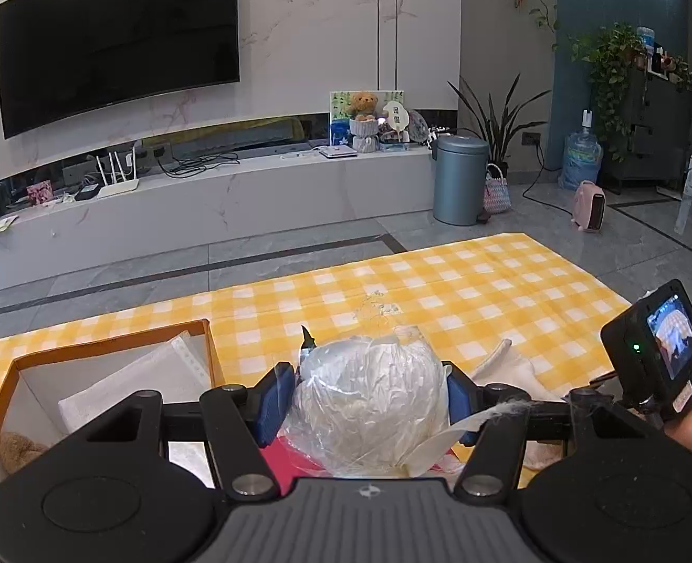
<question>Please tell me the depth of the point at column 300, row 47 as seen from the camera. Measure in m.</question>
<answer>1.57</answer>
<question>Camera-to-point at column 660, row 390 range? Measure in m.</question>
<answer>0.17</answer>
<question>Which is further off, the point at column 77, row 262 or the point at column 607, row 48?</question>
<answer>point at column 607, row 48</answer>
